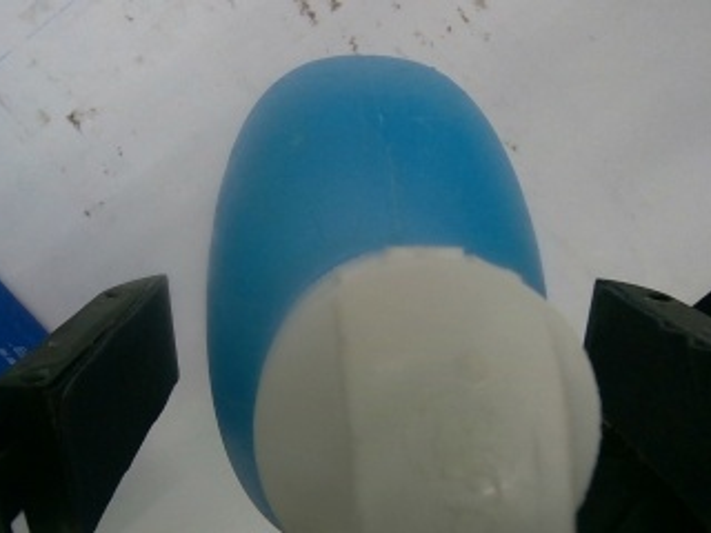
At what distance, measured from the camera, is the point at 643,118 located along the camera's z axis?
0.795 feet

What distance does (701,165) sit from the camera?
24.8 cm

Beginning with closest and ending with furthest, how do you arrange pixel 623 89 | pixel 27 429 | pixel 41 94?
pixel 27 429, pixel 41 94, pixel 623 89

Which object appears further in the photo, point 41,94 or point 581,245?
point 581,245

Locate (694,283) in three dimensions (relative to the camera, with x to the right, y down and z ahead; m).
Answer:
(0.172, 0.008, 0.253)

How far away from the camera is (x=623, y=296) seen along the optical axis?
87 mm

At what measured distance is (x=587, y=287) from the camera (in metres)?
0.247

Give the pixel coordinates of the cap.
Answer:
(425,376)

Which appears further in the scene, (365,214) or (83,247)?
(83,247)

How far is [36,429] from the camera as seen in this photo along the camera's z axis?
2.30 inches

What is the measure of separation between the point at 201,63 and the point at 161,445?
18.1 cm

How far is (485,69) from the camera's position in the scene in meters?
0.232

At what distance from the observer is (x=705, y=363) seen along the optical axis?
7.0cm

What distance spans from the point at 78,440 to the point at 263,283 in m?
0.033

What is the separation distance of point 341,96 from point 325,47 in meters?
0.165

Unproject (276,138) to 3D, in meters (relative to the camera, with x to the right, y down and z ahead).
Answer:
(-0.012, -0.019, 0.073)

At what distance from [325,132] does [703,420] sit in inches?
2.66

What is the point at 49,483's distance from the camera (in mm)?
60
